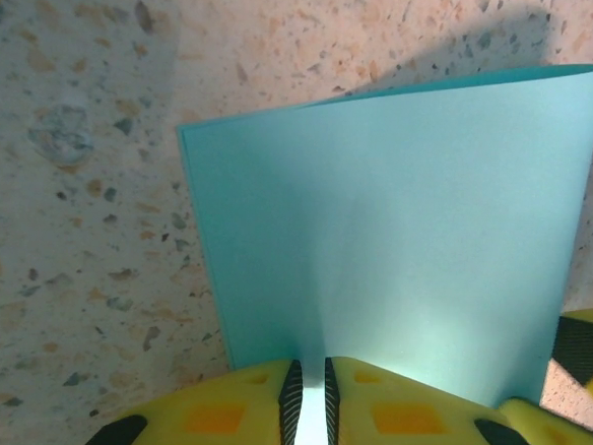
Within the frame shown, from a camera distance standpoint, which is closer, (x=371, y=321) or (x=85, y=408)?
(x=85, y=408)

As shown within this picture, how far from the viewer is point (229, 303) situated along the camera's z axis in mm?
77

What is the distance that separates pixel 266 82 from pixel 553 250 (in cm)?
10.3

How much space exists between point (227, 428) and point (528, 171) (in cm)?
9.1

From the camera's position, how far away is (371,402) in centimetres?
6.7

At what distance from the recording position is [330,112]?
0.071 metres

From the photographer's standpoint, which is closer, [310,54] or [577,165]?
[310,54]

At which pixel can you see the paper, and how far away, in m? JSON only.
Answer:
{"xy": [405, 241], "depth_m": 0.090}

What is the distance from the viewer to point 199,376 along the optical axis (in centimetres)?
7.9

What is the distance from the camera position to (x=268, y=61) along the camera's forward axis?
0.064m

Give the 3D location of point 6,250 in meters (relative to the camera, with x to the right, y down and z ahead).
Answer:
(-0.041, 0.004, 0.056)

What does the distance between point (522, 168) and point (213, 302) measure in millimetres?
81

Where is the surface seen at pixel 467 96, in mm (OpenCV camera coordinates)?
(36, -27, 83)

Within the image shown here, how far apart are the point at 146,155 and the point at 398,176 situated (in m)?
0.049

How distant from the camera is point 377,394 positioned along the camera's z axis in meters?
0.069

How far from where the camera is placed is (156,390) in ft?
0.248

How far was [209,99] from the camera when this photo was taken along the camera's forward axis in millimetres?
62

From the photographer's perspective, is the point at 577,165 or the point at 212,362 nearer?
the point at 212,362
